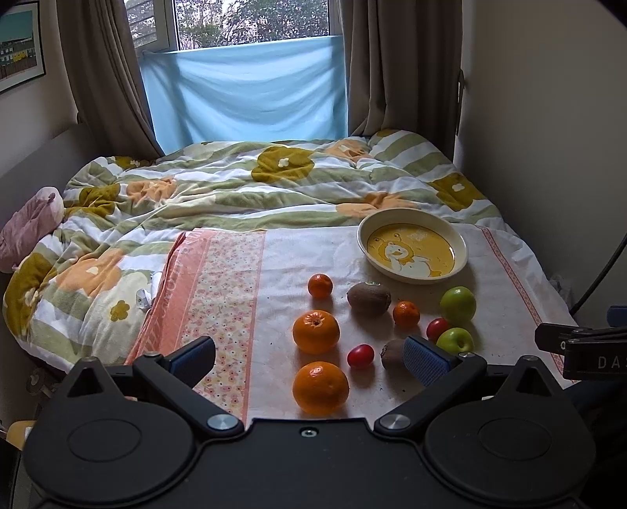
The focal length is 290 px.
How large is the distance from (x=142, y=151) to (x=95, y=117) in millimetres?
398

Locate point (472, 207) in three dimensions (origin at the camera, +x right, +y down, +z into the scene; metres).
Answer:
(0.565, -0.224, 0.883)

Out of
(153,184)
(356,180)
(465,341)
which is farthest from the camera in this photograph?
(153,184)

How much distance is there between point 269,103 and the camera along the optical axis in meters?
1.466

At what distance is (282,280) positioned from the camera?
1.563 ft

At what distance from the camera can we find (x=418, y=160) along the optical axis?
1152 millimetres

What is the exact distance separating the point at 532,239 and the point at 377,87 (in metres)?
0.969

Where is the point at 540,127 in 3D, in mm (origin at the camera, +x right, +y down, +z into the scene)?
(873, -546, 734)

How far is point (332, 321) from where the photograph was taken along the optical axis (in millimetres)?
365

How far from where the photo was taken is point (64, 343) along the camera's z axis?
59.3cm

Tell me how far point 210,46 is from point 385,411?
181.2 centimetres

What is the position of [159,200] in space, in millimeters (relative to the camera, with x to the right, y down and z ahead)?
(-603, -289, 1043)

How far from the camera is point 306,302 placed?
0.440 metres

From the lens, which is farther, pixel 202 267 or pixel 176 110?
pixel 176 110

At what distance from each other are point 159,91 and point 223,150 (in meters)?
0.693

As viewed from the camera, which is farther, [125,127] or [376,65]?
[125,127]

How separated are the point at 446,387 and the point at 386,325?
336 millimetres

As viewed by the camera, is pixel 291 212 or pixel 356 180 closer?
pixel 291 212

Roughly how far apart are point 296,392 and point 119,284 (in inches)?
28.51

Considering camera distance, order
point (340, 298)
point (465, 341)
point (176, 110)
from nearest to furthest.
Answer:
point (465, 341)
point (340, 298)
point (176, 110)

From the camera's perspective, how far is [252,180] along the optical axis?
3.630 feet

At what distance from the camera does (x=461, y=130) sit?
1.316m

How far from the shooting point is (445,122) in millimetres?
1337
